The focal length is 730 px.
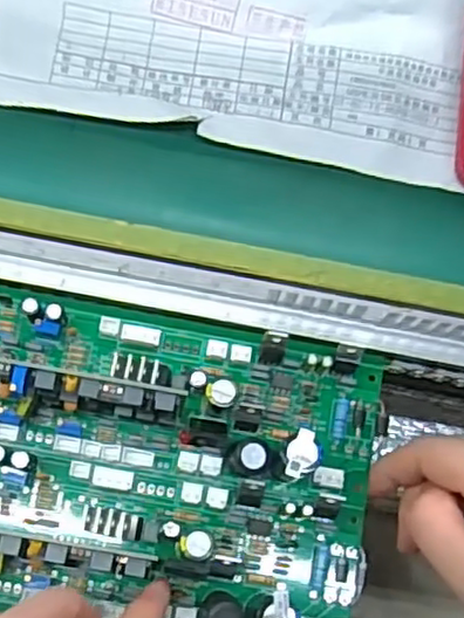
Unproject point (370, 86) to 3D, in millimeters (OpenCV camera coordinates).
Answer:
(59, -93, 339)

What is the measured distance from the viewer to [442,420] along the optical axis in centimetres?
41.0

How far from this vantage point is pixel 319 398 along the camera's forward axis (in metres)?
0.302

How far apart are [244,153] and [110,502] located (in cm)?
15.6

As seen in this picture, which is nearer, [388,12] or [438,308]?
[438,308]

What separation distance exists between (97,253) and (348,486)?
140 mm

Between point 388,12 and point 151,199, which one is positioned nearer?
point 151,199

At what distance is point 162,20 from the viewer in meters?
0.342

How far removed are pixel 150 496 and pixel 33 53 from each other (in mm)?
197

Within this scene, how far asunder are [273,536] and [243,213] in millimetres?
133

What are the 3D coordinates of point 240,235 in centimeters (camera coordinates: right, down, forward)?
(0.3, -2.8, 30.8)

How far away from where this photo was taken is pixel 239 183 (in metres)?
0.317

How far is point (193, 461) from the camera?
0.941 ft

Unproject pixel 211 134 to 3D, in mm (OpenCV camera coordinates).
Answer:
(-9, -71, 322)

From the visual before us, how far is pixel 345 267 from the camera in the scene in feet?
0.990

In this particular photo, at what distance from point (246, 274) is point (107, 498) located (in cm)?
10.5

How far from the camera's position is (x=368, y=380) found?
0.309 meters

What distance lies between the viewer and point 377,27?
346 mm

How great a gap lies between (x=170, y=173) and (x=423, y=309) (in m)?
0.118

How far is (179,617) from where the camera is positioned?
0.871ft
